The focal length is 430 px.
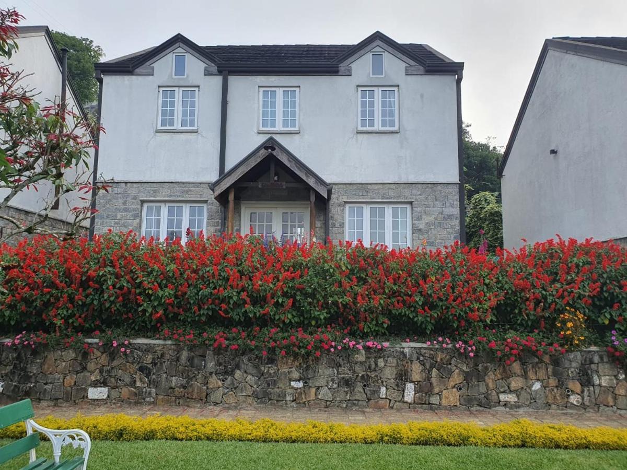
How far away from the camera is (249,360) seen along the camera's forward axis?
6.57 meters

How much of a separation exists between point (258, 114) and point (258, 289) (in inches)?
276

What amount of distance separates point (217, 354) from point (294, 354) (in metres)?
1.19

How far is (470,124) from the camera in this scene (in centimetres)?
4631

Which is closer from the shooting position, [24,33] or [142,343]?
[142,343]

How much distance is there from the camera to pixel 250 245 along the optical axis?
23.5ft

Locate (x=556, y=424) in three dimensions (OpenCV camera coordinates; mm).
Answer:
(3034, 2369, 5332)

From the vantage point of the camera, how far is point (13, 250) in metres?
7.20

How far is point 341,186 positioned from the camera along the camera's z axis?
1178cm

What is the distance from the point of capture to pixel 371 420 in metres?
5.86

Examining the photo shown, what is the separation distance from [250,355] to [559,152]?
11424 millimetres

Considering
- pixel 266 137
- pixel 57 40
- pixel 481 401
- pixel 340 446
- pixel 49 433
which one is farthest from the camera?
pixel 57 40

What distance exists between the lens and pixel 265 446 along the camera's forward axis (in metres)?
4.77

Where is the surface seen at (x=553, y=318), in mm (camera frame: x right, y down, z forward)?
(3742, 1307, 6664)

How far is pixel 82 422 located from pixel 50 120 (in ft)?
11.5

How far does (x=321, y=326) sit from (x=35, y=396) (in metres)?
4.46

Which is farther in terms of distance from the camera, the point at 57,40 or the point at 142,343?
the point at 57,40

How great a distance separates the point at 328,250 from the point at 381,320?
140 centimetres

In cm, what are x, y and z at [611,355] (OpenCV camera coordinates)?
(448, 181, 644)

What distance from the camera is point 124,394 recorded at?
255 inches

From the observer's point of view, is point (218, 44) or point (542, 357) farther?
point (218, 44)

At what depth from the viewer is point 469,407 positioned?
20.9 ft

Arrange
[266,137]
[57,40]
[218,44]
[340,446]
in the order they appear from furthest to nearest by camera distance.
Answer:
[57,40] → [218,44] → [266,137] → [340,446]
